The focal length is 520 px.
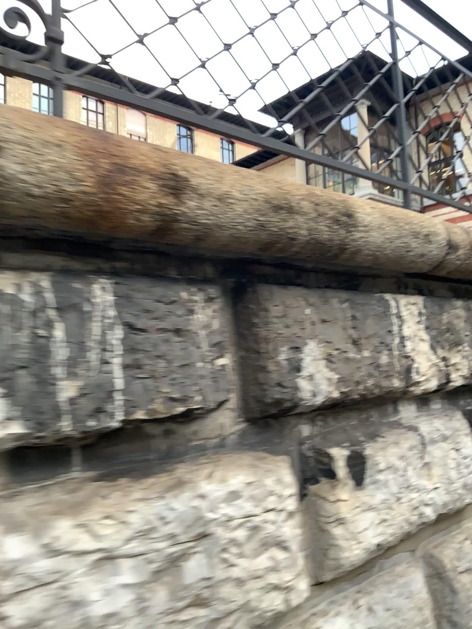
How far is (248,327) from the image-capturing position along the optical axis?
131cm

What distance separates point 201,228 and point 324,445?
0.71 metres

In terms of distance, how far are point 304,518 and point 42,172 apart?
105 centimetres

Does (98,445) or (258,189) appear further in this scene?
(258,189)

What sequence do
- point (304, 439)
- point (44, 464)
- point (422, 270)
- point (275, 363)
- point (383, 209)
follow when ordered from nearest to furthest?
point (44, 464) → point (275, 363) → point (304, 439) → point (383, 209) → point (422, 270)

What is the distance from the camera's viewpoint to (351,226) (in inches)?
55.0

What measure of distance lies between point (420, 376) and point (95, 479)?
1.16 m

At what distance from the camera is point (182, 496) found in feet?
3.45

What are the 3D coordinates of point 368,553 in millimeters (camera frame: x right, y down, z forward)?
(364, 667, 1425)

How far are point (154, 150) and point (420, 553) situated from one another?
148 centimetres

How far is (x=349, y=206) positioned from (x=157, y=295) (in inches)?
23.6

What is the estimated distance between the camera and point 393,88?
6.59 ft

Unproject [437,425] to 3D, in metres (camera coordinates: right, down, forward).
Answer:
(0.70, 0.40, 1.80)

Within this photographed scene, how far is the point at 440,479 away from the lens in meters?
1.73

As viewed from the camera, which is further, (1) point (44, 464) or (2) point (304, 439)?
(2) point (304, 439)

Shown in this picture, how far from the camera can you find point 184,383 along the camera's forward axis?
1.10 metres

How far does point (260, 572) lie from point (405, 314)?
38.1 inches

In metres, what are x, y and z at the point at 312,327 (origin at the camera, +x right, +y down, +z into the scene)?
(0.21, 0.05, 1.41)

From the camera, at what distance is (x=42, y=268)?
1.00 meters

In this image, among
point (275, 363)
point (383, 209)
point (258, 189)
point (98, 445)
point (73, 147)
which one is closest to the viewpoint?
point (73, 147)

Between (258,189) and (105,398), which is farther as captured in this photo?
(258,189)

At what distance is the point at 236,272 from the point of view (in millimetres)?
1361

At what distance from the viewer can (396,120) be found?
2.02 metres
